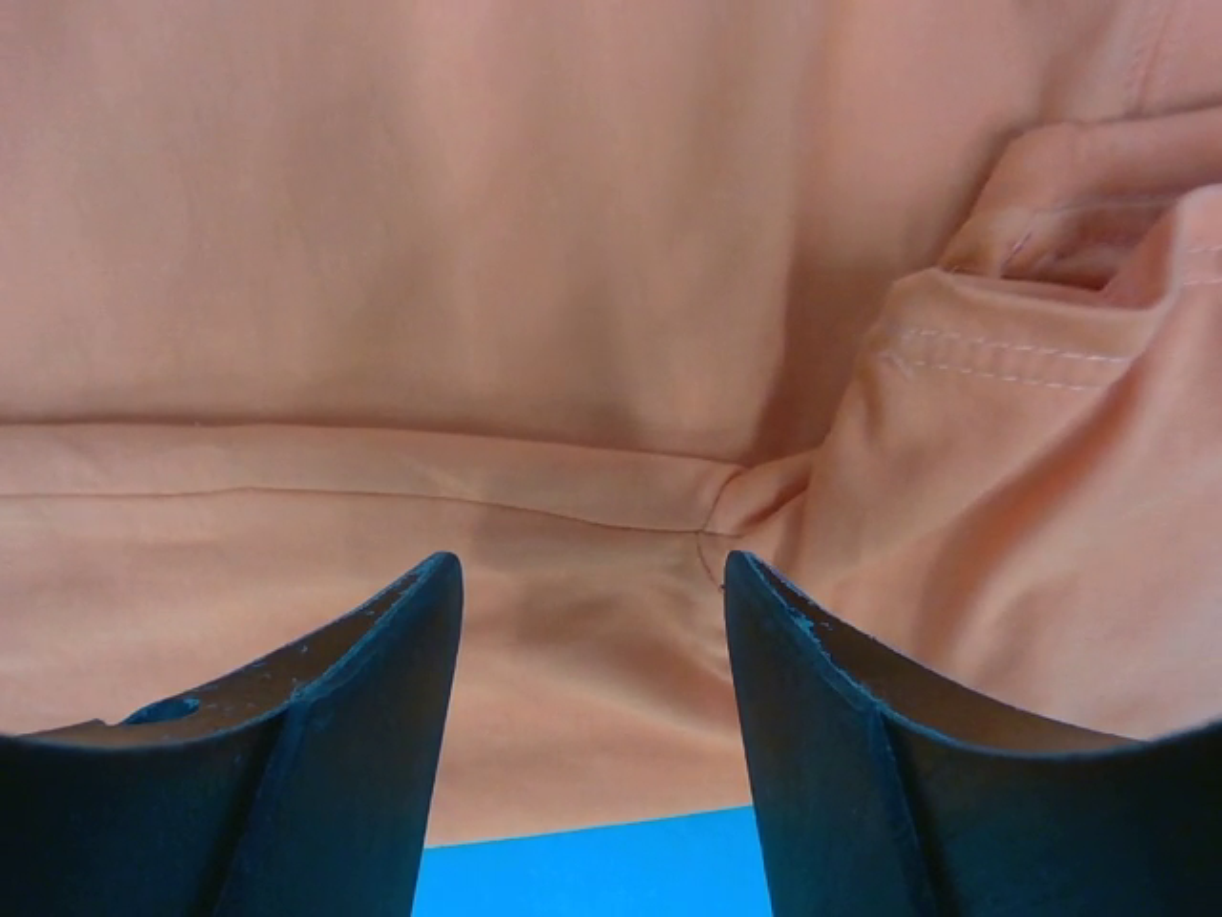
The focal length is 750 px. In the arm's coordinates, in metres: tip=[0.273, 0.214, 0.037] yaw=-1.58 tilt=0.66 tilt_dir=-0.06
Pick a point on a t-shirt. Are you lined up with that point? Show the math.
T-shirt: pixel (480, 287)
Spot straight below the gripper: (589, 534)
Gap right in the picture ≈ -0.022 m
Gap up in the picture ≈ 0.054 m
Picture right, in the arm's axes = (cos(yaw), sin(yaw)) = (cos(-1.58), sin(-1.58)) = (-0.009, -1.000)
Picture up, in the arm's axes = (-sin(yaw), cos(yaw)) = (1.000, -0.009)
Move = gap right × picture right + gap up × picture up = -0.022 × (-0.009, -1.000) + 0.054 × (1.000, -0.009) = (0.054, 0.022) m
Target = tip + move = (0.273, 0.214) + (0.054, 0.022) = (0.327, 0.236) m
Length of the move = √(0.054² + 0.022²) = 0.058 m
Lined up (within 0.02 m)? 0.058 ≥ 0.02, so no
